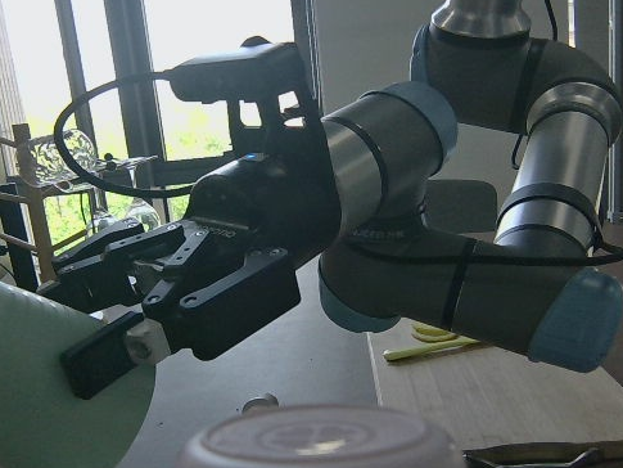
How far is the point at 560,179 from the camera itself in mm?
494

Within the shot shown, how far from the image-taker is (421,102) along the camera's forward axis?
0.41 metres

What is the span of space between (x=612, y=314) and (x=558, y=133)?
0.22 meters

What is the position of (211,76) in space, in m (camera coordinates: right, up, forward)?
(-0.053, 0.084, 0.316)

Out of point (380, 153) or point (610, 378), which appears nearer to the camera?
point (380, 153)

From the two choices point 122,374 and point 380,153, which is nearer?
point 122,374

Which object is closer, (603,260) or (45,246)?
(603,260)

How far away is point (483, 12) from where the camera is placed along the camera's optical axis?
59.9 cm

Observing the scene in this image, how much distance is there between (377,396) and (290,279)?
410mm

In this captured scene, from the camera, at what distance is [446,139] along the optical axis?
420 mm

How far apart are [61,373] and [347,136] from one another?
214mm

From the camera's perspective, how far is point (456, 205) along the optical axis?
1.89 m

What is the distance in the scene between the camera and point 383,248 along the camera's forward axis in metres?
0.43

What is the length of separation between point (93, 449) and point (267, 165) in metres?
0.17

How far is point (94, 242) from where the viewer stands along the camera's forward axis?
32.9 centimetres

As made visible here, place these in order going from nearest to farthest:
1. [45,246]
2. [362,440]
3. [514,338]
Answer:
1. [362,440]
2. [514,338]
3. [45,246]

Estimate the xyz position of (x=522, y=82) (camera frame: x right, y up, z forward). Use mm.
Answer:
(214, 154, 624)

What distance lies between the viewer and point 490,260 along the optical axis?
1.342ft

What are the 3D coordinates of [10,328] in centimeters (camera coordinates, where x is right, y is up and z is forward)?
(-12.0, -3.8, 23.3)

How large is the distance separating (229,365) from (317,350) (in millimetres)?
119

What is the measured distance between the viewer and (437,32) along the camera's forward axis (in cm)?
63.1

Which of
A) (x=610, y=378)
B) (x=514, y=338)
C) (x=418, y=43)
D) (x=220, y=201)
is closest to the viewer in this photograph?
(x=220, y=201)
